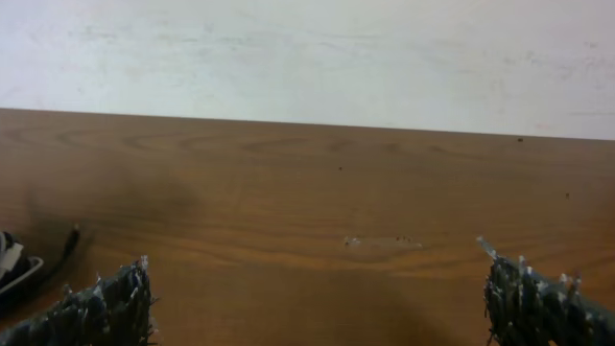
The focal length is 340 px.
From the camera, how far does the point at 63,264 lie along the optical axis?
1.031 ft

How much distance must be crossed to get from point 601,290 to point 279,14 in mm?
523

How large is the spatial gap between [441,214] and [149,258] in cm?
31.9

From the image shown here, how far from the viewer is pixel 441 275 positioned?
0.32 metres

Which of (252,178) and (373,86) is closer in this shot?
(252,178)

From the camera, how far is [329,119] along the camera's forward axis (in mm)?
607

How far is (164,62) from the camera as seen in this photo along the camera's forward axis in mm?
574

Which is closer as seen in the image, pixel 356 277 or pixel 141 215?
pixel 356 277

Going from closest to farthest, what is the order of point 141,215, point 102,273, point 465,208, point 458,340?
1. point 458,340
2. point 102,273
3. point 141,215
4. point 465,208

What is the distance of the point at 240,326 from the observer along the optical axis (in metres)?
0.27

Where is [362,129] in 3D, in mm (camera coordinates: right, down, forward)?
(99, -78, 605)

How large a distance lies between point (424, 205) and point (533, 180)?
18.9cm

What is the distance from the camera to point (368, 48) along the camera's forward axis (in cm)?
54.2

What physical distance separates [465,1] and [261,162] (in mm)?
389

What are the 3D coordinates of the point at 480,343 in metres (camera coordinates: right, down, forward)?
(0.135, 0.132, 0.260)

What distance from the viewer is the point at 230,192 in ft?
1.39

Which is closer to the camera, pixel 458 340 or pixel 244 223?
pixel 458 340

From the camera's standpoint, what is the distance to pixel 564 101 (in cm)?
56.5

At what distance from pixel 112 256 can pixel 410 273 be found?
0.28m

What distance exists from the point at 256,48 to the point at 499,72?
1.318 feet

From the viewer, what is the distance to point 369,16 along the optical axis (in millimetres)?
519

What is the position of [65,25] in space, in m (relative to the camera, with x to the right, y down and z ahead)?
(-0.399, -0.243, 0.556)

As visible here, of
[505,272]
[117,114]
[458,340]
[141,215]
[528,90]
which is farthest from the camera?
[117,114]
